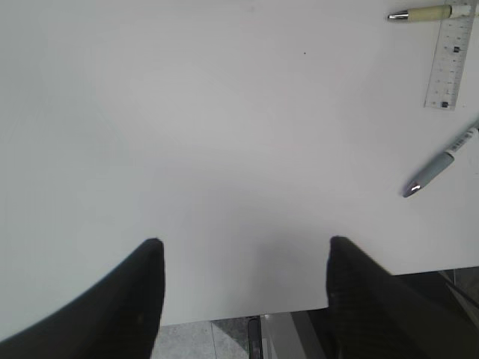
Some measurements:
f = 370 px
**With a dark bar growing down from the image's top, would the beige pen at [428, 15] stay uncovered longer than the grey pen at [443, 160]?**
no

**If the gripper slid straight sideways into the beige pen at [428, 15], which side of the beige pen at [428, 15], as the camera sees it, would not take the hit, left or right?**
right

